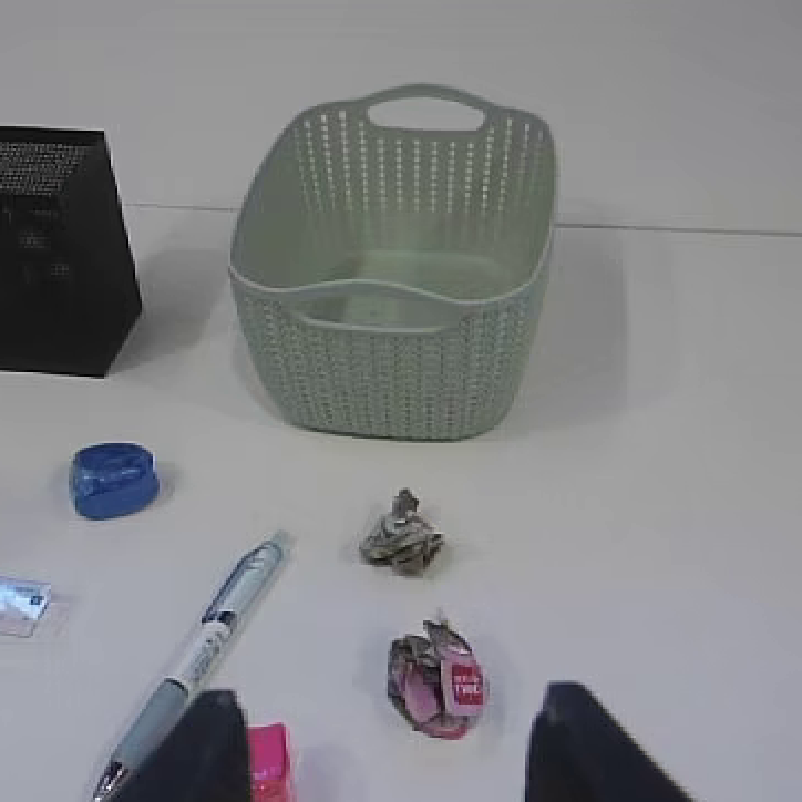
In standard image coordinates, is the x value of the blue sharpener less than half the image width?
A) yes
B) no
A
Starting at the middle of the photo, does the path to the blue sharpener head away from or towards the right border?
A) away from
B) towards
A
